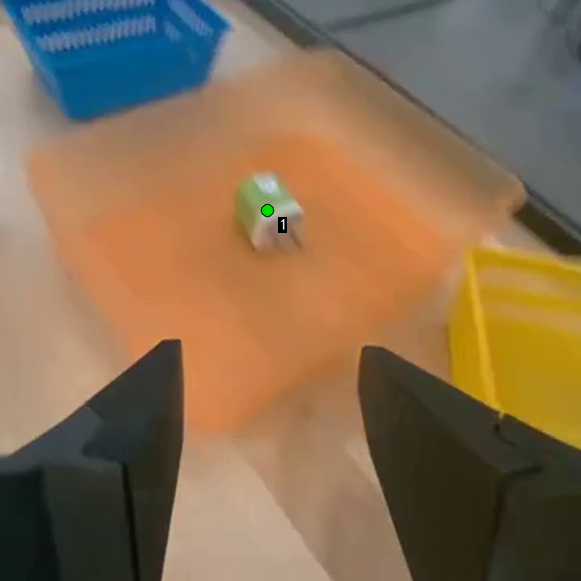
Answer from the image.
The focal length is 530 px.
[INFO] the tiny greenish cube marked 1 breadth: 4.6 cm.
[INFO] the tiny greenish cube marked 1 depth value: 33.2 cm.
